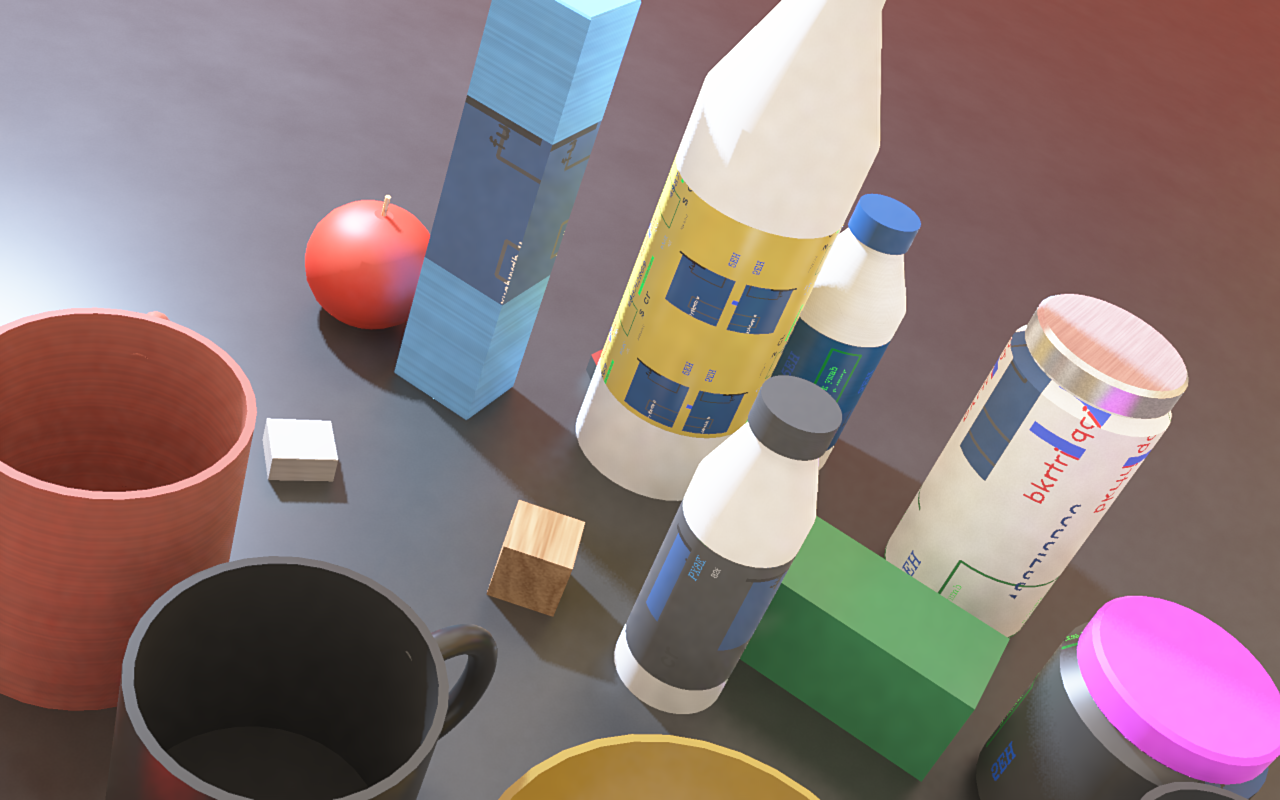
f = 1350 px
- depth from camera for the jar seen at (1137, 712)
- I'd estimate 47.2 centimetres.
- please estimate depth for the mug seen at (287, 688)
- The camera is 45.1 centimetres from the mug seen at (287, 688).
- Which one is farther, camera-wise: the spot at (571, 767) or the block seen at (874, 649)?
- The block seen at (874, 649) is further away.
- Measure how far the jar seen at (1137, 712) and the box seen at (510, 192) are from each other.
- The distance is about 31.3 centimetres.
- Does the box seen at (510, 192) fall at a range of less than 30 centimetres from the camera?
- no
